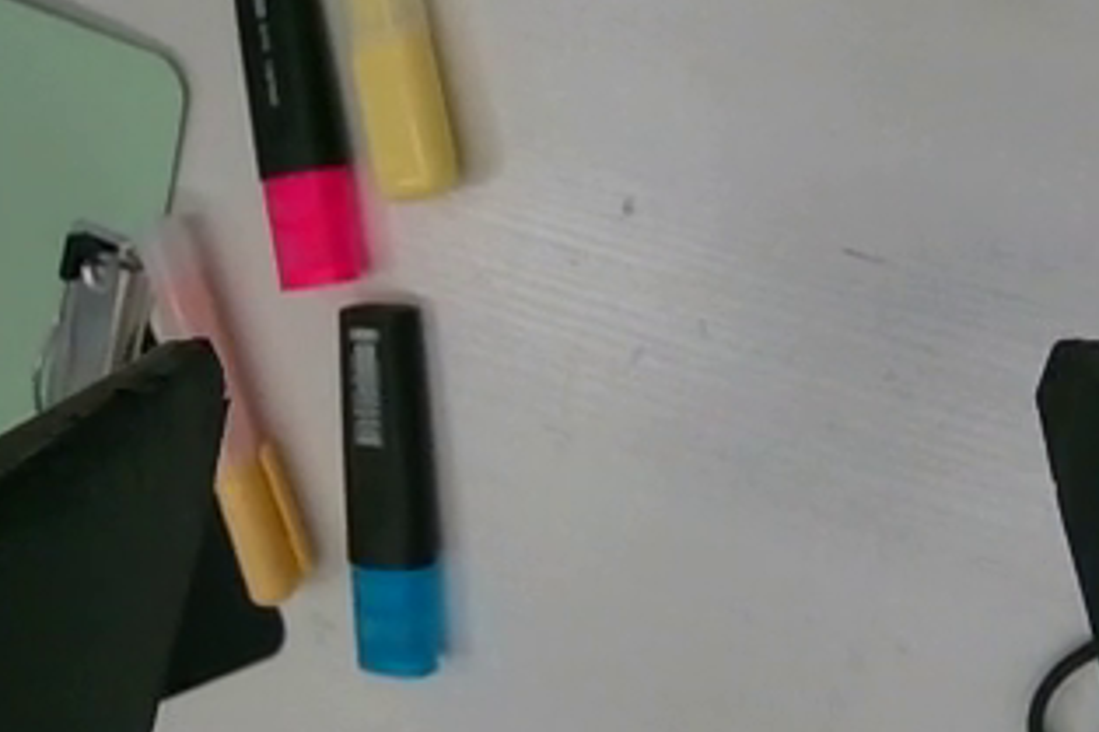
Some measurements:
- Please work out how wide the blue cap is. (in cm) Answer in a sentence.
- I'd estimate 2.5 centimetres.
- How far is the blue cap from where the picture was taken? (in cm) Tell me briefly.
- 38.4 centimetres or so.
